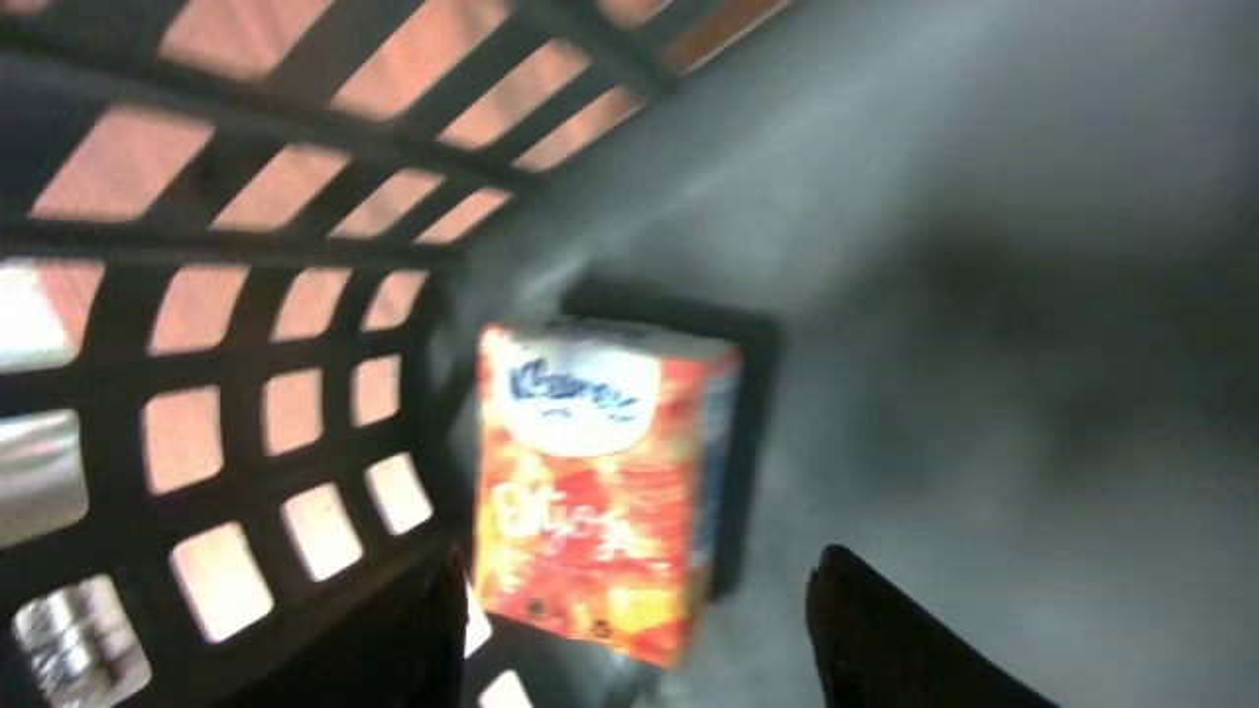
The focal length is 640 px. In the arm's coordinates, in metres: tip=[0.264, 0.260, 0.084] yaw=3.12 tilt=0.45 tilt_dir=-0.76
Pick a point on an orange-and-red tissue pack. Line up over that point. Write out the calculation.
Orange-and-red tissue pack: at (600, 494)
Spot straight below the gripper: (690, 496)
Gap right in the image ≈ -0.018 m
Gap up in the image ≈ 0.000 m
Image right, in the arm's axes = (cos(yaw), sin(yaw)) = (cos(3.12), sin(3.12)) = (-1.000, 0.022)
Image up, in the arm's axes = (-sin(yaw), cos(yaw)) = (-0.022, -1.000)
Move = gap right × image right + gap up × image up = -0.018 × (-1.000, 0.022) + 0.000 × (-0.022, -1.000) = (0.018, 0.000) m
Goal = tip + move = (0.264, 0.260) + (0.018, 0.000) = (0.282, 0.260) m
Length of the move = √(0.018² + 0.000²) = 0.018 m
Lined up before moving (within 0.02 m)? 0.018 < 0.02, so yes
